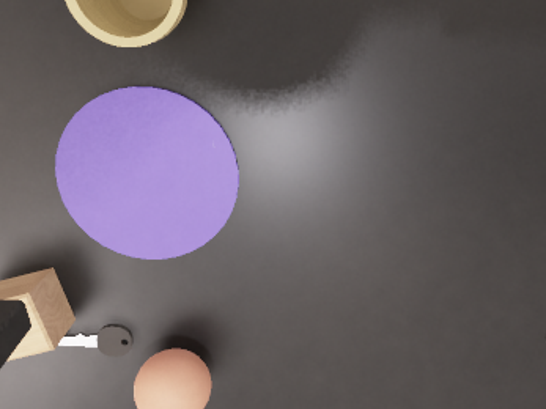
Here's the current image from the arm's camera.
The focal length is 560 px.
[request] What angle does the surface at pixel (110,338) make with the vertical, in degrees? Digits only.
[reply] 90
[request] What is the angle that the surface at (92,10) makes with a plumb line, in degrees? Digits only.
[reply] 6
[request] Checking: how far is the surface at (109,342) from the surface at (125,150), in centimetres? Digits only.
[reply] 11.7
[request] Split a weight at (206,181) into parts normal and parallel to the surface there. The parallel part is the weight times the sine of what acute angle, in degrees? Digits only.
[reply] 0
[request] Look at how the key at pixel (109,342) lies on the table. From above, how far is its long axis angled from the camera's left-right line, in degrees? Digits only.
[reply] 4
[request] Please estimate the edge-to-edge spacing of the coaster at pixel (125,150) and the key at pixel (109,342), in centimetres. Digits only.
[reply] 4.6
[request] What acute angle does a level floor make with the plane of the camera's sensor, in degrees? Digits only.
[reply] 18
